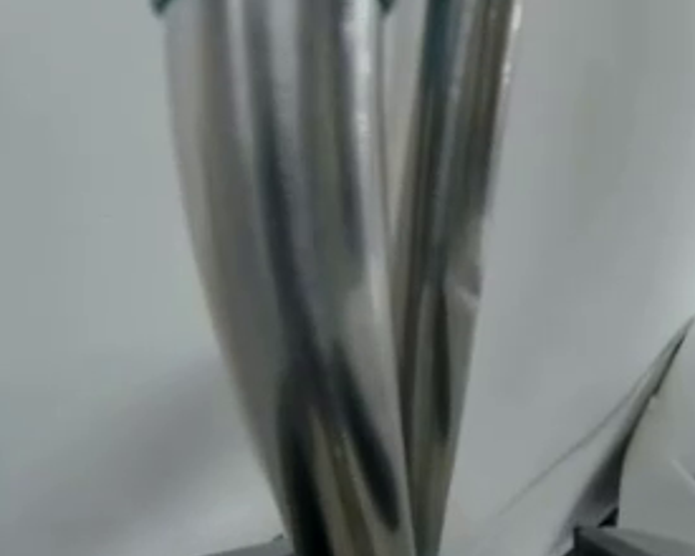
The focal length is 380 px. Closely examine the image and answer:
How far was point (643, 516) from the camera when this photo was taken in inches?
10.21

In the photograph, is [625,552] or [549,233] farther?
[549,233]

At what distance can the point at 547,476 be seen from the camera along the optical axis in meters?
0.273

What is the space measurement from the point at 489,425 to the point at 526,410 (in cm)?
3.4

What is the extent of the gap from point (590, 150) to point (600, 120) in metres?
0.017

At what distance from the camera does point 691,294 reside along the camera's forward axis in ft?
0.933

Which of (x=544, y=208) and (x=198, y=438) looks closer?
(x=198, y=438)

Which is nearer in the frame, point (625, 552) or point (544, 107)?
point (625, 552)

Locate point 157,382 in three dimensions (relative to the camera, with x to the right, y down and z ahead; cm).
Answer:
(-6.4, 3.2, 12.3)

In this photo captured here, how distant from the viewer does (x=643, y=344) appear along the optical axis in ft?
0.876

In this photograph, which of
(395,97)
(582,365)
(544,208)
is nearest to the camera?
(395,97)

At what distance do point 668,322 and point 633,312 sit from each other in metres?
0.096

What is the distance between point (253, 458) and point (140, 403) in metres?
0.050

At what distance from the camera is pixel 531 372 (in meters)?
0.206

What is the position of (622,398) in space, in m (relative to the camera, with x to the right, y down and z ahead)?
(0.261, 0.111, 0.289)

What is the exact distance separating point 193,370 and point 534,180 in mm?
156

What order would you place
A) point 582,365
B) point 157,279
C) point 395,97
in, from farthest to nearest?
point 582,365 > point 157,279 > point 395,97

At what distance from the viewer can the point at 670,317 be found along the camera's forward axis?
278mm

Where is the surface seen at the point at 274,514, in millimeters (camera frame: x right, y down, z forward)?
(-40, 108, 162)

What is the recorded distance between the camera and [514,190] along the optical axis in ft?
0.507

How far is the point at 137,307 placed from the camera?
0.115 m

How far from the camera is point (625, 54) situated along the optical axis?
0.495 ft

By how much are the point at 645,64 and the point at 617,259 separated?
0.119m
